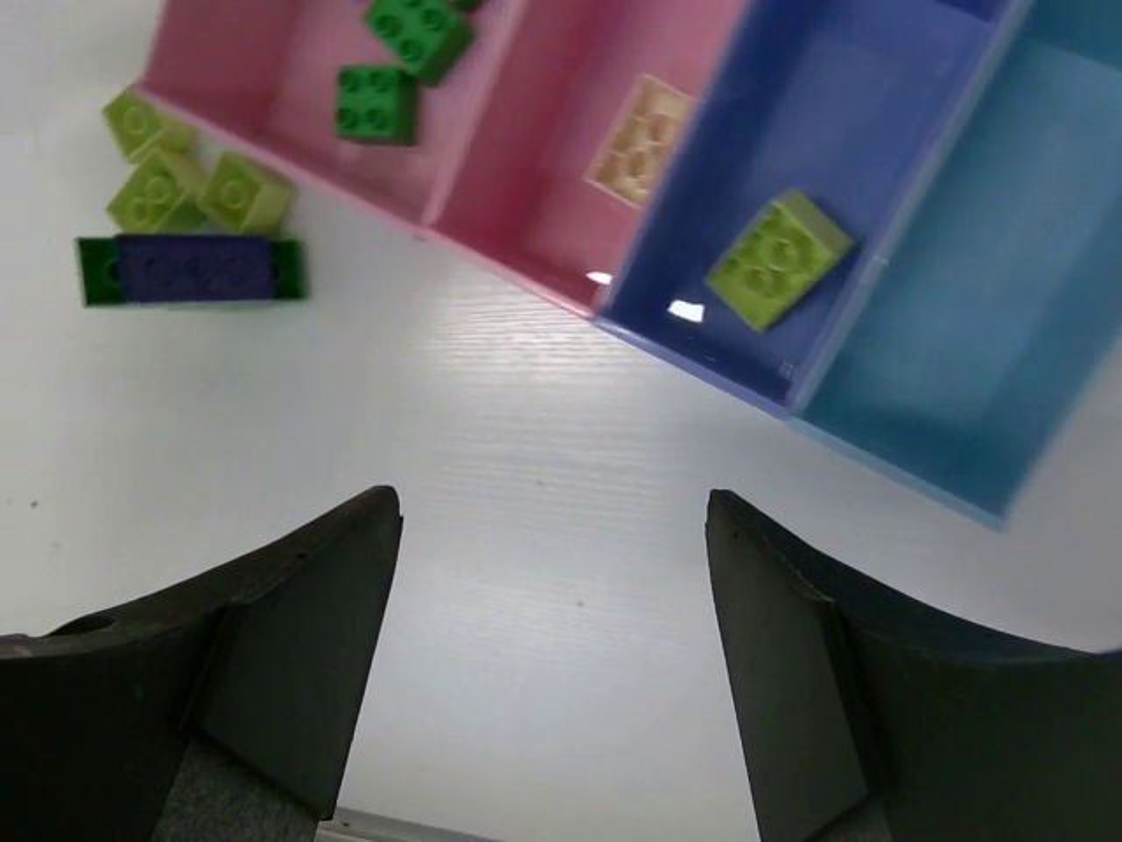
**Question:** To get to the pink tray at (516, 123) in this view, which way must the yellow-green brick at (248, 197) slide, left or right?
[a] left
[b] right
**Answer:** [b] right

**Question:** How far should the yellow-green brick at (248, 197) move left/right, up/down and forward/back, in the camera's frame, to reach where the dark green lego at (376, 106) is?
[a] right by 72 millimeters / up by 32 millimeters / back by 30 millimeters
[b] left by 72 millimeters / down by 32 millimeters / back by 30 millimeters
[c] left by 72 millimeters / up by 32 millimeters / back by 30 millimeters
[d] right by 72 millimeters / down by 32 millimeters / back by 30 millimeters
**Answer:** [a] right by 72 millimeters / up by 32 millimeters / back by 30 millimeters

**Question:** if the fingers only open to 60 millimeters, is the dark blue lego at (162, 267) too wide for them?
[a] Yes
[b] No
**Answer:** [b] No

